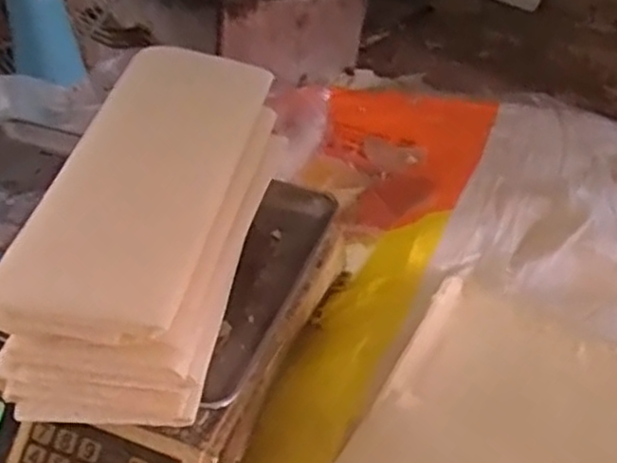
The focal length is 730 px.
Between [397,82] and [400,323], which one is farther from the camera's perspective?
[397,82]

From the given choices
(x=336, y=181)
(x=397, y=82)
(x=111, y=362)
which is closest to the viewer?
(x=111, y=362)

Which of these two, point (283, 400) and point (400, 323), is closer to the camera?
point (283, 400)

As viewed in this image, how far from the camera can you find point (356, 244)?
691 mm

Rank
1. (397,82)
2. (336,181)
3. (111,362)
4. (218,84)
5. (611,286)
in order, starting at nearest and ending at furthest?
(111,362), (218,84), (611,286), (336,181), (397,82)

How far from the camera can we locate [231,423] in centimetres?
47.1

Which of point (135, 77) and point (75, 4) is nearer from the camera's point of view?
point (135, 77)

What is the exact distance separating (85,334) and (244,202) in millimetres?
147

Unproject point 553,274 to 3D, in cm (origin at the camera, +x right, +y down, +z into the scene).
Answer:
(22.0, 3.9, 66.2)

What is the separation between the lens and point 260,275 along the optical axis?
1.765 ft

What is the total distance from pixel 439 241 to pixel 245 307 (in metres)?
0.239

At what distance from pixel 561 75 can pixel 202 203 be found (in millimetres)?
799

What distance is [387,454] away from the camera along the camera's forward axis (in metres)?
0.495

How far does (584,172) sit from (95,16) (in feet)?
1.943

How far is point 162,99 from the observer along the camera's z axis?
52.3cm

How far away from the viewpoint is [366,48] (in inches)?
45.47

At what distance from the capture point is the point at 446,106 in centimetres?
93.9

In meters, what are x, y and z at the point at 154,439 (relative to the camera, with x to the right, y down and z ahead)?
(-0.097, 0.131, 0.455)

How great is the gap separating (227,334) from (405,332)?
162mm

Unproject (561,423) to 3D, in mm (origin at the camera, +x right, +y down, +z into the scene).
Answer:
(187, 142, 545)

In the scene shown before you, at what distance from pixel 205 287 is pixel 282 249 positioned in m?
0.141

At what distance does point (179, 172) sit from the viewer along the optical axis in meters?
0.477

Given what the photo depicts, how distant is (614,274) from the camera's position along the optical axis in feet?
2.202
